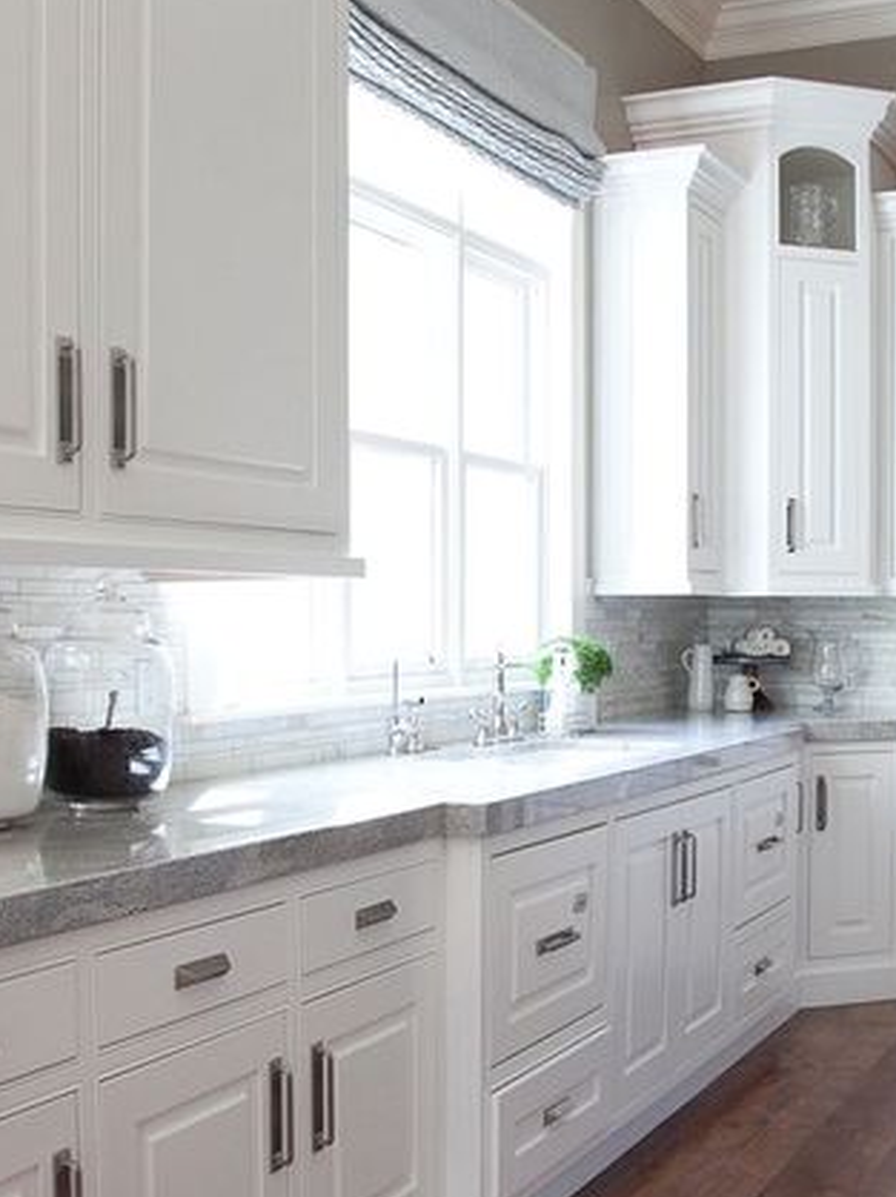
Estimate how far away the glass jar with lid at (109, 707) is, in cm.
279.9
